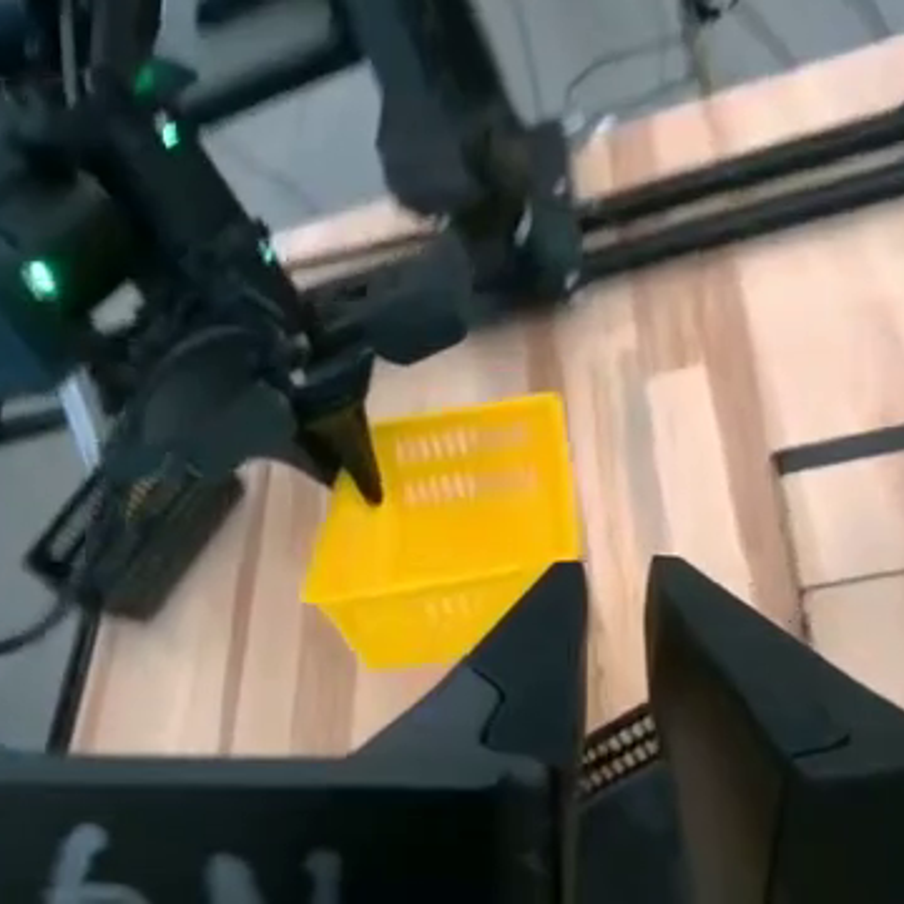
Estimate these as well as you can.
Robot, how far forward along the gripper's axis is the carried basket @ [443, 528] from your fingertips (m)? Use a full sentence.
Looking down the gripper's axis, the fingertips are behind the carried basket @ [443, 528] by 0.313 metres.
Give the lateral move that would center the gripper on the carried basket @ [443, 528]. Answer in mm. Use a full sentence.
The lateral shift required before the jaws line up with the carried basket @ [443, 528] is 65 millimetres to the left.
